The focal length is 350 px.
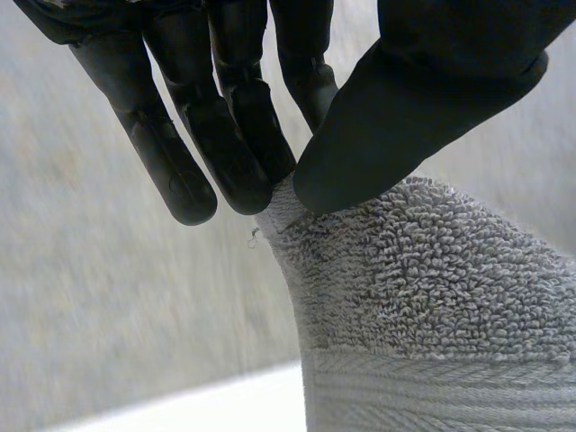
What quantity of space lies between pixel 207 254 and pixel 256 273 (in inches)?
3.92

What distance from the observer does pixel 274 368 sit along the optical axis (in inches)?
26.39

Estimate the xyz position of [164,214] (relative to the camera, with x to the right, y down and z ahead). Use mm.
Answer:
(-213, -7, 605)

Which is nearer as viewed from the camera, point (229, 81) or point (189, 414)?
point (229, 81)

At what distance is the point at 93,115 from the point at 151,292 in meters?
0.304

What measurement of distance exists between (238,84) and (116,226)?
0.511 m

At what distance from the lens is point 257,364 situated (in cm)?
66.0

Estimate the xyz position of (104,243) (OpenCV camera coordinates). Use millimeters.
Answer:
(-298, 40, 570)

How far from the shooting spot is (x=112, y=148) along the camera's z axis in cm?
57.6

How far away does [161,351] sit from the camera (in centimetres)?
59.8

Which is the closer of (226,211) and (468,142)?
(226,211)

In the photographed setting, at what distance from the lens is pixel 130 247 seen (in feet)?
1.916

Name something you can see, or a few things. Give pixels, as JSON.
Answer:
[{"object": "cloth", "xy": [432, 306]}]

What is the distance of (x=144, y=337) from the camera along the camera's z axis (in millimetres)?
589

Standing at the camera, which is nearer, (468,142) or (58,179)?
(58,179)

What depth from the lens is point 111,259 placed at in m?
0.573

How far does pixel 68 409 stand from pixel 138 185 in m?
0.366

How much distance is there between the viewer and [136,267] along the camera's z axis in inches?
23.08
